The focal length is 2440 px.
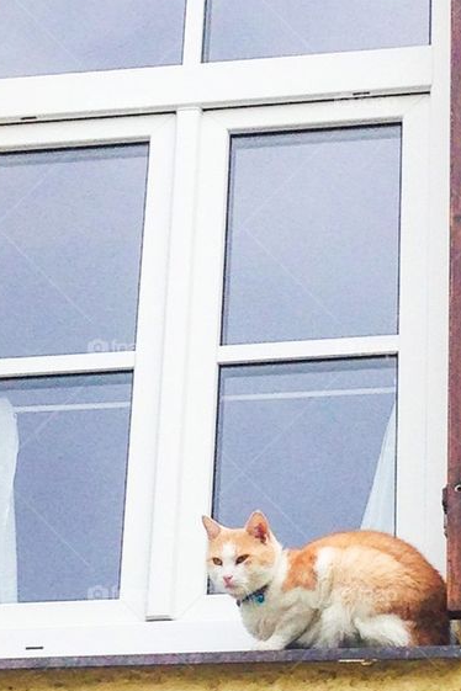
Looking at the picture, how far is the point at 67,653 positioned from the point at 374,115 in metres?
1.28

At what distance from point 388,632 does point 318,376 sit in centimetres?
66

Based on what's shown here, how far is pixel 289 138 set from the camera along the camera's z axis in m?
5.04

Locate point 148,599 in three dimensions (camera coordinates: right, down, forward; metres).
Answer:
(-0.15, 0.48, 4.61)

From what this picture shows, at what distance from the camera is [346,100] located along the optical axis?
5.03 meters

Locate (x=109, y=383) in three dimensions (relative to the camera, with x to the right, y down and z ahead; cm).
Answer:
(-24, 8, 486)

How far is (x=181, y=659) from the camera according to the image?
169 inches

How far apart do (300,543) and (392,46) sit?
1.12 meters

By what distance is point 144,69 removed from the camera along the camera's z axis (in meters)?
5.14

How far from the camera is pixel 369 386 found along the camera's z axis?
4754 millimetres

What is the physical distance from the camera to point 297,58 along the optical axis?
507 cm

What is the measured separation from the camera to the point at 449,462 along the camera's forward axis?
4.36 m

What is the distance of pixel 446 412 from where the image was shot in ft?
15.1

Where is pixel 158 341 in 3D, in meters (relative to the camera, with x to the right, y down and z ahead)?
(-0.14, -0.01, 4.84)

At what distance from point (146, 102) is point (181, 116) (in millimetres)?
88

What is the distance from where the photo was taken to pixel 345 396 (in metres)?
4.76
